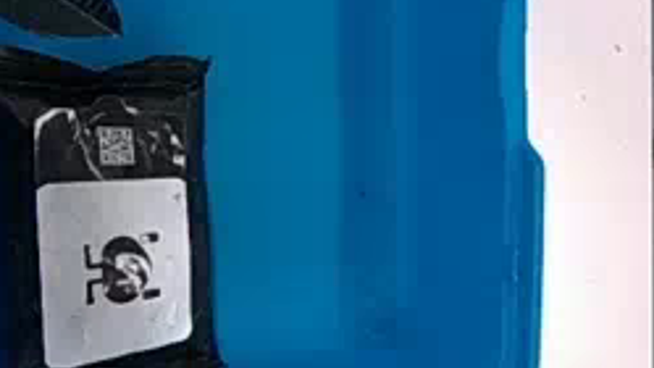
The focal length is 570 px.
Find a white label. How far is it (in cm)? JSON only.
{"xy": [111, 224], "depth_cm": 20.6}
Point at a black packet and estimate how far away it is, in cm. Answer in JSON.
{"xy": [85, 127], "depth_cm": 19.8}
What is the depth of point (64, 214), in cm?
19.5
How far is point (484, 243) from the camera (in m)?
0.258
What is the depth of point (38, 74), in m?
0.199
